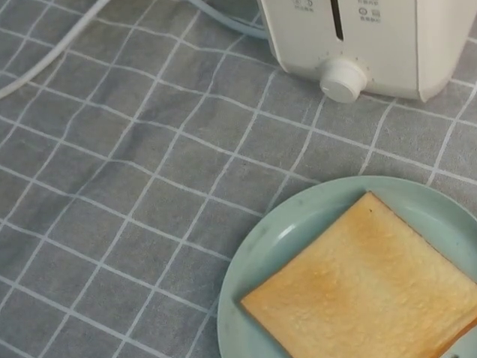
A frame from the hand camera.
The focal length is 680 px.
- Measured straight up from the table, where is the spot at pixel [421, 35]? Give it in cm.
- roughly 8.8cm
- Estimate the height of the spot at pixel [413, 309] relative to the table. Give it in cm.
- roughly 2.2cm
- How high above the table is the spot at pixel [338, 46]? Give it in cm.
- roughly 6.7cm
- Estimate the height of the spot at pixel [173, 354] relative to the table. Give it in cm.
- roughly 0.0cm
